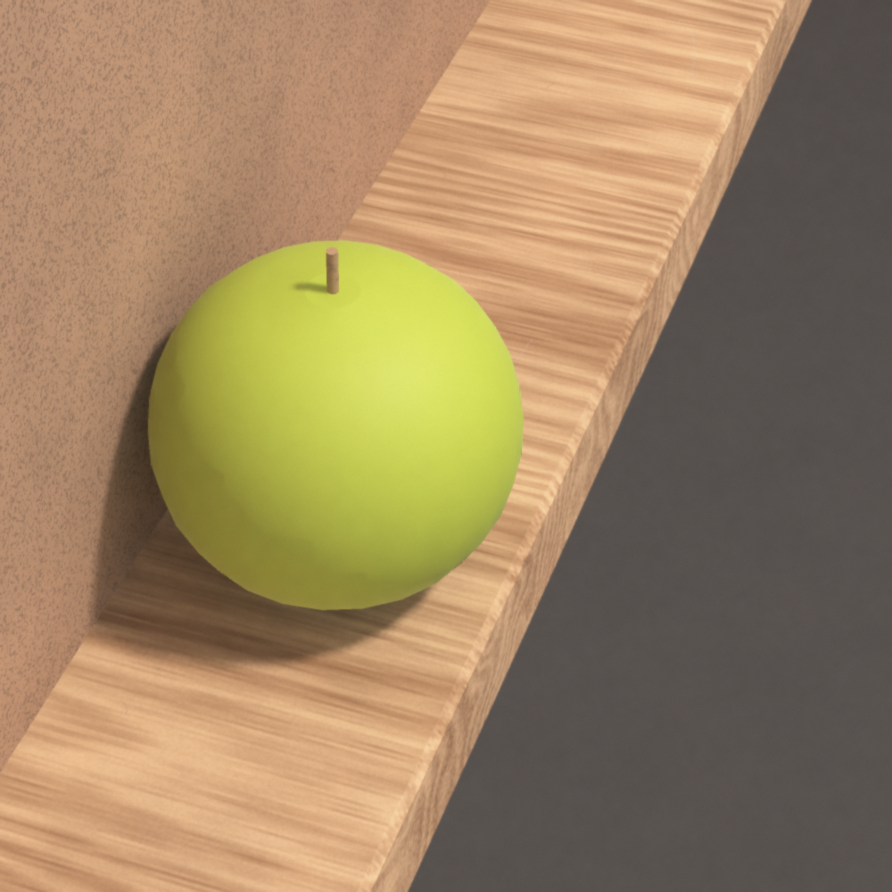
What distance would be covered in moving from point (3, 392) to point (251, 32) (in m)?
0.12

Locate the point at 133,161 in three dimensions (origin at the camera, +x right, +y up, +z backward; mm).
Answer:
(-63, 57, -509)

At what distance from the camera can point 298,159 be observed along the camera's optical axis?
1.987ft

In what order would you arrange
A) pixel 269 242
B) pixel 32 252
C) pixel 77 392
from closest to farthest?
pixel 32 252, pixel 77 392, pixel 269 242

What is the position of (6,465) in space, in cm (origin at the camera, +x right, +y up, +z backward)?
(-8.4, -0.4, -48.5)

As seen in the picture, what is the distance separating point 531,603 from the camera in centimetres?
58.6

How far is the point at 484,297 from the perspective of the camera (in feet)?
2.08

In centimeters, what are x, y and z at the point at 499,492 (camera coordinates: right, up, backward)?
(1.1, -1.0, -52.9)

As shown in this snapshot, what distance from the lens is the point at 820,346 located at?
5.628 ft

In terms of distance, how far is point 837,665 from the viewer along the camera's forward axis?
4.918 feet

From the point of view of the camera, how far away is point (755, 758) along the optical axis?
1445 mm

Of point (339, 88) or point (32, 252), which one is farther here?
point (339, 88)

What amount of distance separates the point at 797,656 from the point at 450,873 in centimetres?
26.2

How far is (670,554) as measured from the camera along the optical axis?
5.139ft

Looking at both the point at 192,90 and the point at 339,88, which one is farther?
the point at 339,88

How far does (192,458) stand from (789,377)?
1210 mm

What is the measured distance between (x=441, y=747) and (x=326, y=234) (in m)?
0.16

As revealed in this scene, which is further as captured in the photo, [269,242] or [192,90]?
[269,242]

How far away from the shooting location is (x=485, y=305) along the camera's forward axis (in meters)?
0.63

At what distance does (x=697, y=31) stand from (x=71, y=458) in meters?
0.28

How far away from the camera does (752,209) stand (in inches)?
71.98

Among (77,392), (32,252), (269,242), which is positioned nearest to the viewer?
(32,252)

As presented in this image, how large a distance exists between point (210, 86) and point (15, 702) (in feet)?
0.45
